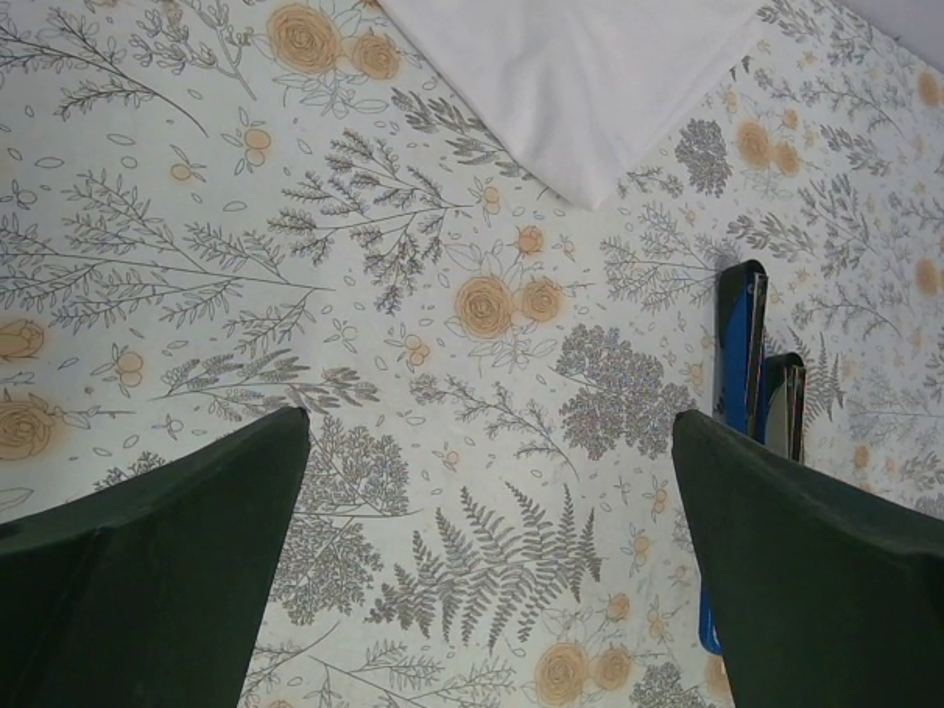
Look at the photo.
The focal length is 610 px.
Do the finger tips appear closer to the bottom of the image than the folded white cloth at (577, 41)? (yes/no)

Yes.

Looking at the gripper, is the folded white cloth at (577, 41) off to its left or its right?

right

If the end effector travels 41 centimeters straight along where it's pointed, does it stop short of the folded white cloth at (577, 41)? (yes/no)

No.

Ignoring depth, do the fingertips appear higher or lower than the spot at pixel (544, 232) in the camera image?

Lower.

